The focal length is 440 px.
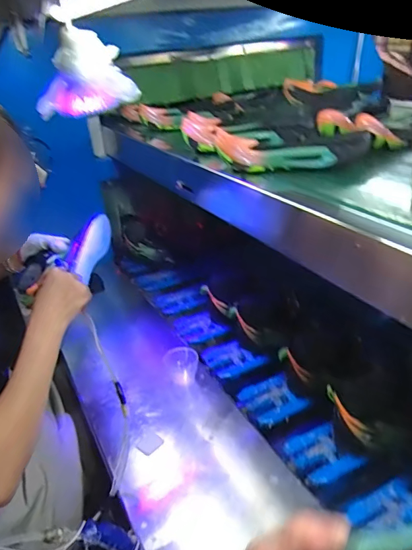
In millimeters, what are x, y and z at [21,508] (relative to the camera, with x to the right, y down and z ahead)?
(-313, 396, 746)

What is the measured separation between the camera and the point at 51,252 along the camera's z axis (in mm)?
847

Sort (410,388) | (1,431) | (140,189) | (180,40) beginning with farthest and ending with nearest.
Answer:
(140,189)
(180,40)
(410,388)
(1,431)

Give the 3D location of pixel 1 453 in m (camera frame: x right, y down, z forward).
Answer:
(-0.255, 0.223, 0.549)

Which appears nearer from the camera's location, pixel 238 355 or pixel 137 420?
pixel 137 420

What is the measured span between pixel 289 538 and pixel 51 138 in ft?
3.586

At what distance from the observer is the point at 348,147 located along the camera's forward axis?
68.2cm

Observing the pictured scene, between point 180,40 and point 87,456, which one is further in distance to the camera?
point 180,40

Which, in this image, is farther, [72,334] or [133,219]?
[133,219]

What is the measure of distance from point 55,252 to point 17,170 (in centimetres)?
19.1

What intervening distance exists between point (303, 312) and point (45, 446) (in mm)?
563

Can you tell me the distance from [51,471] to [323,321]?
0.593 meters

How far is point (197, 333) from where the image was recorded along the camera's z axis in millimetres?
1033

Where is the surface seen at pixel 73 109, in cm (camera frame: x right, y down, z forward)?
(-20.6, -25.7, 68.2)

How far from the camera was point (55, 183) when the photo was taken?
1.176 m

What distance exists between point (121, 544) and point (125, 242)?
0.945m

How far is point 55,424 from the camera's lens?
84.9 centimetres

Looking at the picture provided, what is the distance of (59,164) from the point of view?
1167 mm

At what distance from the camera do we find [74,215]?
1.249m

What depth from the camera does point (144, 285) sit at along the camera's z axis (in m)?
1.274

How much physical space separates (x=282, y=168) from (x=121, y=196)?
716 mm

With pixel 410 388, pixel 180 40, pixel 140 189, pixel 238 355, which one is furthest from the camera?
pixel 140 189

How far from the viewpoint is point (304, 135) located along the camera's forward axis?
0.841 metres
